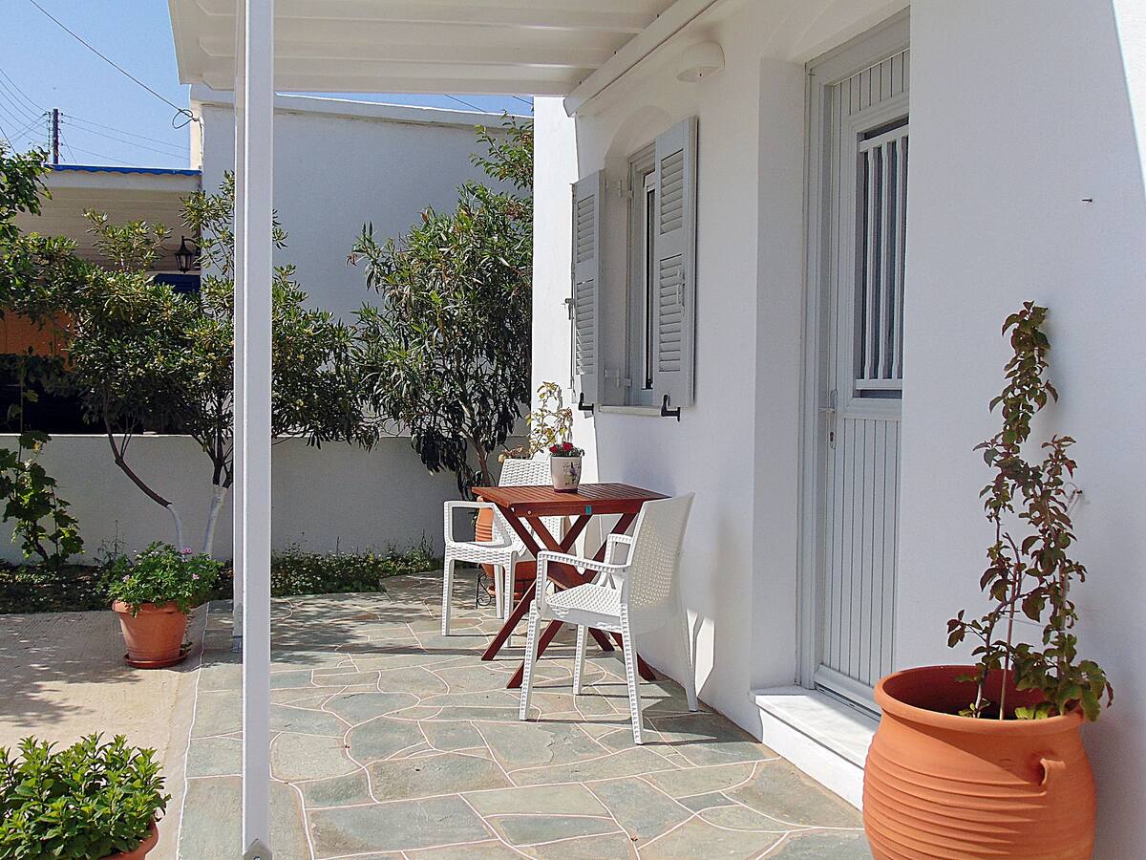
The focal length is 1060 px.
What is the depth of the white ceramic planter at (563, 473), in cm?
521.5
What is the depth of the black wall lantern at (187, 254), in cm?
1057.8
